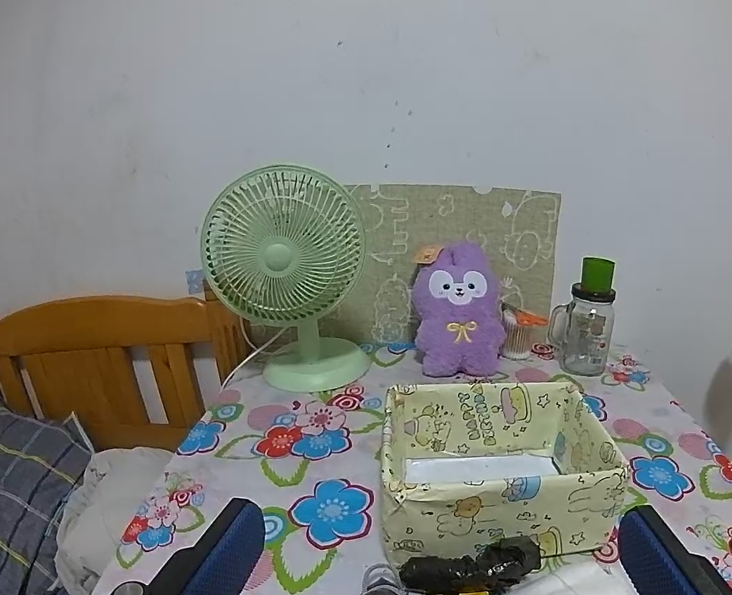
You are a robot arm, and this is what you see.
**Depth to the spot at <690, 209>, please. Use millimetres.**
From the lens, the spot at <690, 209> is about 667 mm away.

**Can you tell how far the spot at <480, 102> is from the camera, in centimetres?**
Seen from the camera, the spot at <480, 102> lies at a depth of 67.3 cm.

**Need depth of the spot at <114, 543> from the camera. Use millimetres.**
Looking through the camera, the spot at <114, 543> is about 448 mm away.

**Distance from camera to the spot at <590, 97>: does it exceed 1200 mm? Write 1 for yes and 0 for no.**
0

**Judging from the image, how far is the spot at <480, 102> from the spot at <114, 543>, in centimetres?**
A straight line from the spot at <480, 102> to the spot at <114, 543> would be 87.4 cm long.

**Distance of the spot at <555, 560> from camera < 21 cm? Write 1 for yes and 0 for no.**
0

